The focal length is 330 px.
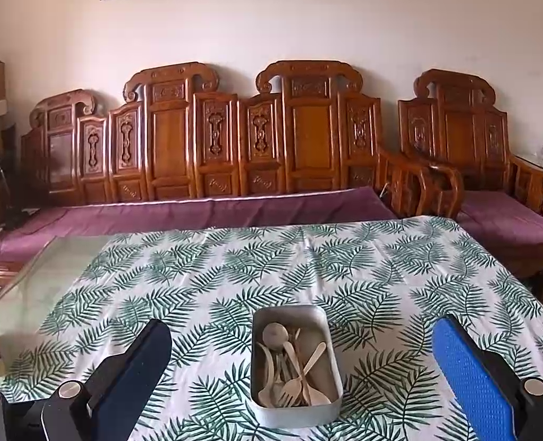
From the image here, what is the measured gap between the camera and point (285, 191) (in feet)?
5.232

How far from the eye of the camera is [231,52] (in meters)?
1.483

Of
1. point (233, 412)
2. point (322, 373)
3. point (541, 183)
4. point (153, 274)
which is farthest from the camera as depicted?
point (541, 183)

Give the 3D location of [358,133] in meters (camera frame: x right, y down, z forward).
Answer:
(0.427, -0.437, 1.538)

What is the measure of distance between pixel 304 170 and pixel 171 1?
3.829 ft

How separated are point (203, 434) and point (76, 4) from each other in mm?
2121

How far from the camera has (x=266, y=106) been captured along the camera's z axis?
1.532 meters

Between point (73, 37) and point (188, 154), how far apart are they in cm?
106.2

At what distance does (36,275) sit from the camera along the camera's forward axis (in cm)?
75.3

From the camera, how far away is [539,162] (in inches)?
54.45

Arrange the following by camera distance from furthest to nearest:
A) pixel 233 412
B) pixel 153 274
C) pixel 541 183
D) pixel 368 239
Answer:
1. pixel 541 183
2. pixel 368 239
3. pixel 153 274
4. pixel 233 412

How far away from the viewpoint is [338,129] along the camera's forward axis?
1533mm

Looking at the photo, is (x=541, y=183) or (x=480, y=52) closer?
(x=541, y=183)

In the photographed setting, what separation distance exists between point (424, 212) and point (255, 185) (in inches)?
32.95

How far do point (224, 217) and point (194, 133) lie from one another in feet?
1.655

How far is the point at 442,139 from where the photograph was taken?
4.983 feet

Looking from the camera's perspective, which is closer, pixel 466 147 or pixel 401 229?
pixel 401 229

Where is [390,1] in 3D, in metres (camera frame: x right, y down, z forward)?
(0.588, -1.160, 1.344)

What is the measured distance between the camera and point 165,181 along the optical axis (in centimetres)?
160.4

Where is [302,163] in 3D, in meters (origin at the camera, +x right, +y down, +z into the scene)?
(0.148, -0.277, 1.573)

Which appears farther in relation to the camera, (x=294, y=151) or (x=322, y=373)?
(x=294, y=151)

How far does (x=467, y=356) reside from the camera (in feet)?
0.273

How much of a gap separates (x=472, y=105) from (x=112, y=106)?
198.3 centimetres
